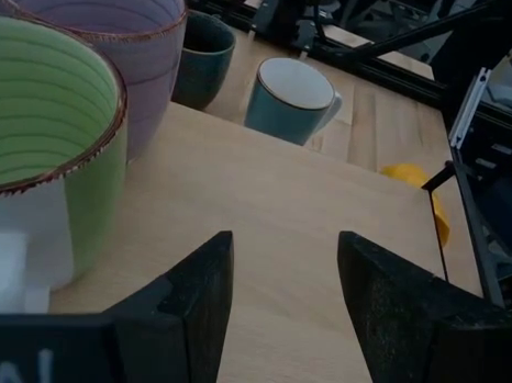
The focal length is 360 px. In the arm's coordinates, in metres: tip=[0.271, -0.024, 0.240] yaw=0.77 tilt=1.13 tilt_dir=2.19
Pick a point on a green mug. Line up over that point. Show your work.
Green mug: pixel (15, 96)
Going straight down, the gripper lands at: (218, 359)
Offset right in the picture ≈ -0.111 m
Offset up in the picture ≈ 0.068 m
Picture right, in the arm's axes = (cos(yaw), sin(yaw)) = (cos(0.77), sin(0.77)) = (0.718, 0.696)
Picture up, in the arm's axes = (-sin(yaw), cos(yaw)) = (-0.696, 0.718)
Move = offset right × picture right + offset up × picture up = -0.111 × (0.718, 0.696) + 0.068 × (-0.696, 0.718) = (-0.127, -0.028) m
Goal = tip + move = (0.271, -0.024) + (-0.127, -0.028) = (0.144, -0.052) m
Distance to move = √((-0.127)² + (-0.028)²) = 0.130 m
Already lined up (within 0.02 m)? 0.130 ≥ 0.02, so no
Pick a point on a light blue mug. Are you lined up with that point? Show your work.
Light blue mug: pixel (296, 99)
Going straight down, the gripper lands at: (218, 359)
Offset right in the picture ≈ 0.066 m
Offset up in the picture ≈ 0.283 m
Picture right, in the arm's axes = (cos(yaw), sin(yaw)) = (cos(0.77), sin(0.77)) = (0.718, 0.696)
Picture up, in the arm's axes = (-sin(yaw), cos(yaw)) = (-0.696, 0.718)
Move = offset right × picture right + offset up × picture up = 0.066 × (0.718, 0.696) + 0.283 × (-0.696, 0.718) = (-0.150, 0.249) m
Goal = tip + move = (0.271, -0.024) + (-0.150, 0.249) = (0.121, 0.225) m
Distance to move = √((-0.150)² + 0.249²) = 0.291 m
Lined up (within 0.02 m)? 0.291 ≥ 0.02, so no
